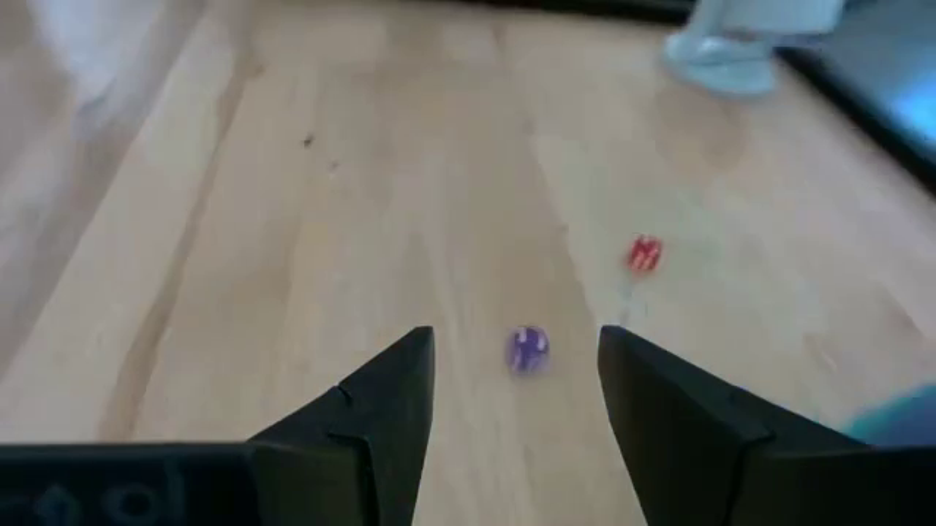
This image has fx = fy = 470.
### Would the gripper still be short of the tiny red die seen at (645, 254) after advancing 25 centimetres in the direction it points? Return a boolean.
false

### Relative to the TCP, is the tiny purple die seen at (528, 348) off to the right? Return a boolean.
true

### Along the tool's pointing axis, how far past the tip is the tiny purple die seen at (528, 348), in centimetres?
8.5 centimetres or so.

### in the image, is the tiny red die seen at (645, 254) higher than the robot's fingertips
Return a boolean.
True.

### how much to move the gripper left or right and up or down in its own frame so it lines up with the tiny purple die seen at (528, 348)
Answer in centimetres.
It's 1.5 centimetres right and 5.2 centimetres down in the gripper's frame.

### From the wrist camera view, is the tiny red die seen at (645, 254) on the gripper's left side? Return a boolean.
false

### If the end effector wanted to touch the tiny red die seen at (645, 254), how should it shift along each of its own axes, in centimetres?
Using the gripper's own axes, the move from the fingertips to the tiny red die seen at (645, 254) is 8.4 centimetres right, 2.9 centimetres down and 14.4 centimetres forward.

